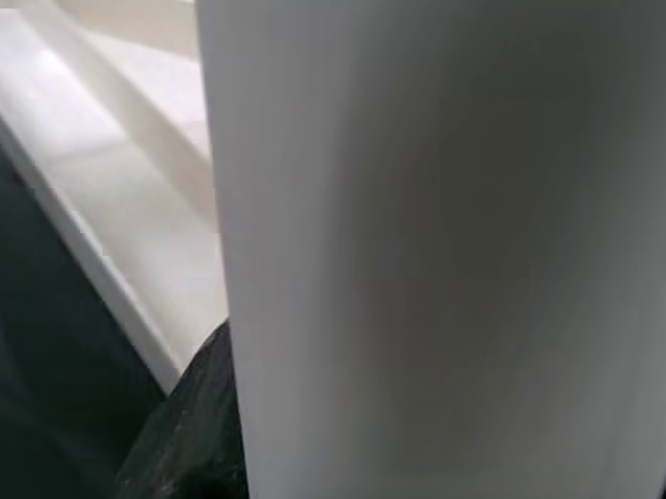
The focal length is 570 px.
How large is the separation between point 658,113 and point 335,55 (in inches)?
0.97

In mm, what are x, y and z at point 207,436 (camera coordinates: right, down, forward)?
(-14, 20, 62)

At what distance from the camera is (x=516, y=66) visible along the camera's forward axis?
0.130ft

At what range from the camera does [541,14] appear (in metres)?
0.04

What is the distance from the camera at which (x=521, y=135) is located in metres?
0.04

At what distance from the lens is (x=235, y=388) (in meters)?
0.07

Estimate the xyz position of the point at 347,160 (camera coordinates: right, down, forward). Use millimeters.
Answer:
(1, -7, 45)

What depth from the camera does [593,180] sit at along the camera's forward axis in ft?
0.14

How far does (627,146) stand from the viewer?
1.67 inches

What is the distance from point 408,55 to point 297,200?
1.5 centimetres

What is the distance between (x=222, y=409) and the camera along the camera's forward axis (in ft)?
0.21

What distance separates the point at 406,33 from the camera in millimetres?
40

